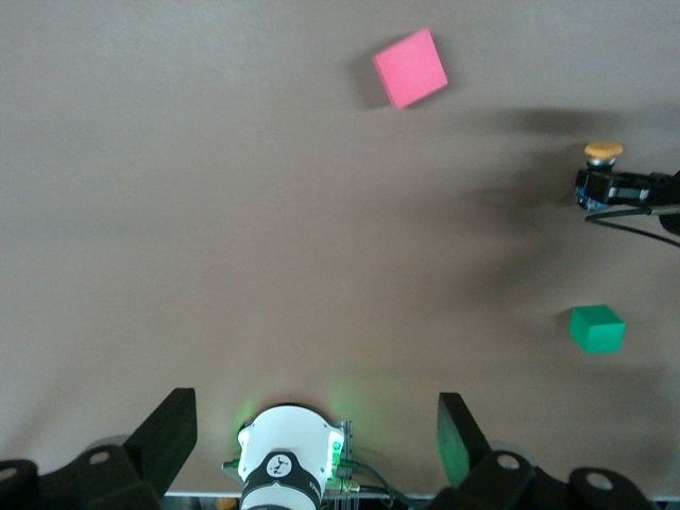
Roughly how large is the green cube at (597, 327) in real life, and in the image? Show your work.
Real span: about 6.9 cm
Opposite edges: (597, 305), (597, 352)
Span in the image = 352 - 305 = 47 px
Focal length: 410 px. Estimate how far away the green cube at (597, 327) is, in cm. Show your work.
Distance from the camera = focal length * real span / span in the image = 410 * 6.9 / 47 = 60.2 cm
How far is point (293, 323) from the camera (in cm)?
64.0
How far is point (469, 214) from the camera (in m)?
0.56
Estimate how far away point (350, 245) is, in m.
0.58
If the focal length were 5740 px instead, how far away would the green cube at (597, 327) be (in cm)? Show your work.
Distance from the camera = focal length * real span / span in the image = 5740 * 6.9 / 47 = 842.7 cm
